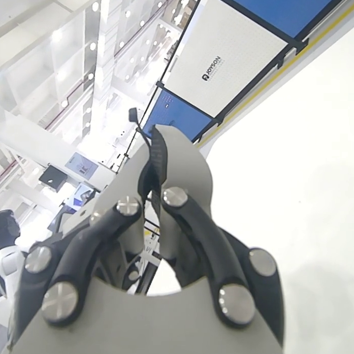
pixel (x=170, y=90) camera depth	9.3 feet
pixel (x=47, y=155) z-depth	15.5 feet
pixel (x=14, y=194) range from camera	25.0 feet
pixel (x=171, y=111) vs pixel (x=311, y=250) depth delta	9.5 feet
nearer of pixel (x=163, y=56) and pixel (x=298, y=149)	pixel (x=298, y=149)
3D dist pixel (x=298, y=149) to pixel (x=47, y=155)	17.5 feet
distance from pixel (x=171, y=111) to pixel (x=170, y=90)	1.2 feet
